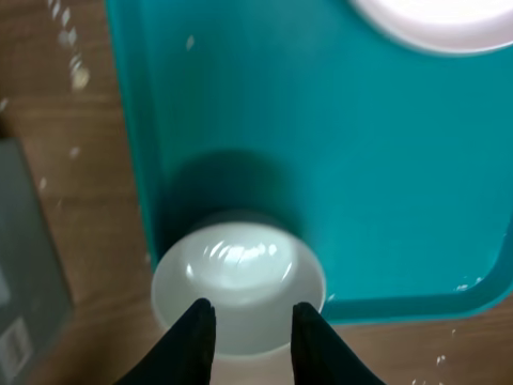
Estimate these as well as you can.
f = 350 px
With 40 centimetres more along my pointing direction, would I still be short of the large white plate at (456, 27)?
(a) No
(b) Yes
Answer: (a) No
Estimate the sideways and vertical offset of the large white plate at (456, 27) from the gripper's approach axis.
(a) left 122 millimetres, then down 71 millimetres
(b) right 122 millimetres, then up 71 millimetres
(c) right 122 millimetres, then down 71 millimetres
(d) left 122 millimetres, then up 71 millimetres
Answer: (b) right 122 millimetres, then up 71 millimetres
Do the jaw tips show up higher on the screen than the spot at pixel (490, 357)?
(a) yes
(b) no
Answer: (a) yes
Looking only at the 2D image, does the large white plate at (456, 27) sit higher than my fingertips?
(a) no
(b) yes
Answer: (b) yes
